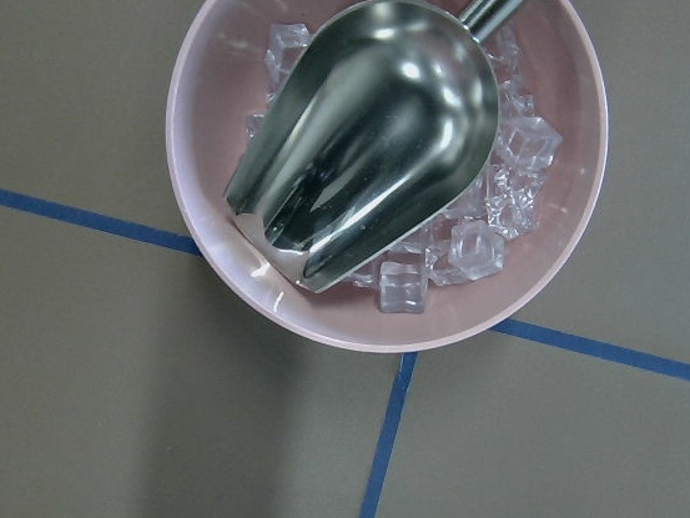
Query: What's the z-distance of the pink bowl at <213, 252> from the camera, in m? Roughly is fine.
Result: 0.27
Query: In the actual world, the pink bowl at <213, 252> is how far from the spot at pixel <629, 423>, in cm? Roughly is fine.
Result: 28
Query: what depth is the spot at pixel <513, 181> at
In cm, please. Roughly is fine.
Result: 31
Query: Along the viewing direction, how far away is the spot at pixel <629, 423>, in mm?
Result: 357
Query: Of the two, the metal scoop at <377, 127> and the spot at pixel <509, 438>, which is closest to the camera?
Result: metal scoop at <377, 127>
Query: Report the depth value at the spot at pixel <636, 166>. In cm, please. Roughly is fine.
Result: 35
